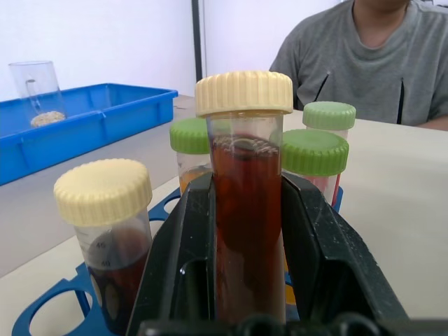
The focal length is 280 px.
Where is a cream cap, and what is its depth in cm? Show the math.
Location: (101, 192)
Opposite edges: (58, 202), (150, 182)
Apparent size = √((150 − 58)² + (202 − 182)²) = 94 px
Real size ≈ 3.2 cm
Distance from the camera = focal length × real size / apparent size = 280 × 3.2 / 94 = 9.5 cm
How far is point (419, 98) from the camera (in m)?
0.68
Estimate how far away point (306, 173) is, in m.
0.12
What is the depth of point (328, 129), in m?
0.18
